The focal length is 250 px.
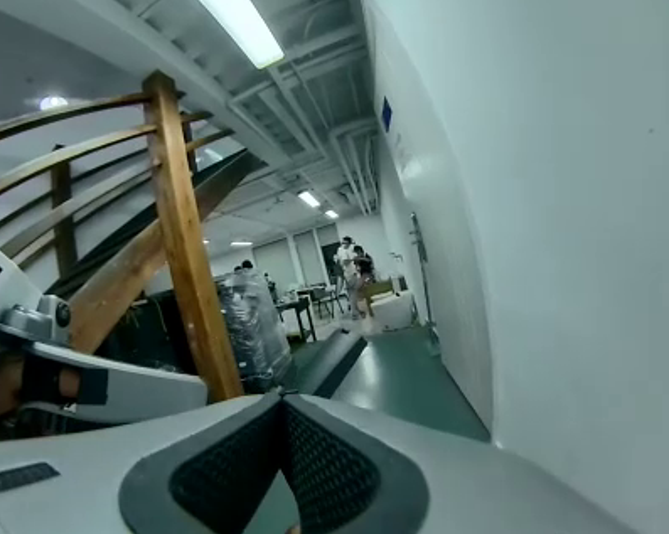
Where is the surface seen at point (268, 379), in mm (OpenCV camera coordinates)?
(-506, 920, 1891)

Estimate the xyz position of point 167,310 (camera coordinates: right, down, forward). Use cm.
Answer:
(-115.5, 31.6, 150.9)

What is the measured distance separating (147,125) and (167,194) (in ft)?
1.408

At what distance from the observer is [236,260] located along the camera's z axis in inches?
178.28

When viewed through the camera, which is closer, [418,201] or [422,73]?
[422,73]

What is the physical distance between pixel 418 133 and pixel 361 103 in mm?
1681

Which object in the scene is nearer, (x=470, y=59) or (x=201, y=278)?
(x=470, y=59)

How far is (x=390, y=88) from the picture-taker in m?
1.280

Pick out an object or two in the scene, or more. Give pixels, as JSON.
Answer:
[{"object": "nozzle", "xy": [329, 364]}]

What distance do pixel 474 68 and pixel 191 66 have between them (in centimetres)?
182.5

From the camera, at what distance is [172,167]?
112.8cm

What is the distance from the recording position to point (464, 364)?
4.441ft

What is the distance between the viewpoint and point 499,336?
816 mm

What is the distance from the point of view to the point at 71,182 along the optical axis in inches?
60.23

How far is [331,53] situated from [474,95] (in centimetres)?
152.5

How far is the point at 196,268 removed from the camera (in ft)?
3.860

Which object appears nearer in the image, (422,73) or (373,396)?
(422,73)

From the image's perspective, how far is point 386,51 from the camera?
1053 millimetres
